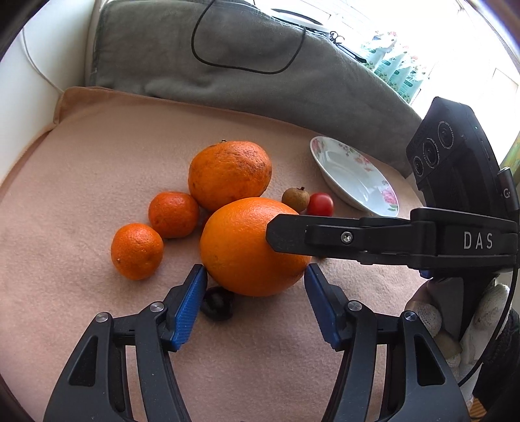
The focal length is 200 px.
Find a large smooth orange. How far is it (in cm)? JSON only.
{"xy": [240, 247], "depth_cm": 10.2}
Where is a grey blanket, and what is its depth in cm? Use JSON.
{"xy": [227, 58], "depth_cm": 22.6}
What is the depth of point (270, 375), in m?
0.102
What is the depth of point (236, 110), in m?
0.294
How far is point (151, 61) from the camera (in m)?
0.212
